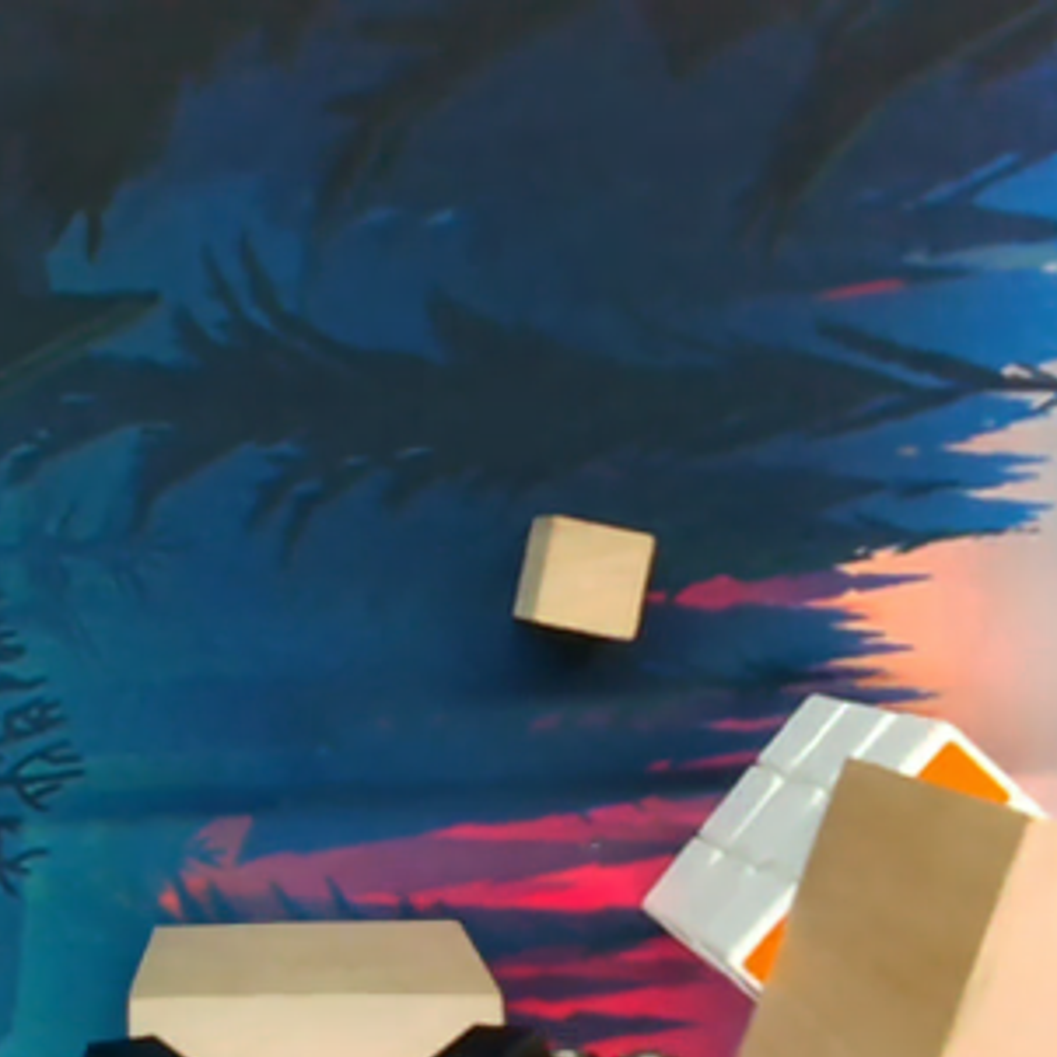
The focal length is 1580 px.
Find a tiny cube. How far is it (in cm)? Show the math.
Pixel: (586, 565)
Endpoints: (526, 566), (646, 590)
Size in pixels = √((646 − 526)² + (590 − 566)²) = 122 px
Real size ≈ 2.3 cm
Distance = focal length × real size / size in pixels = 1580 × 2.3 / 122 = 29.8 cm
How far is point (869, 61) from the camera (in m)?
0.313
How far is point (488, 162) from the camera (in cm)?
30.9
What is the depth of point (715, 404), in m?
0.315
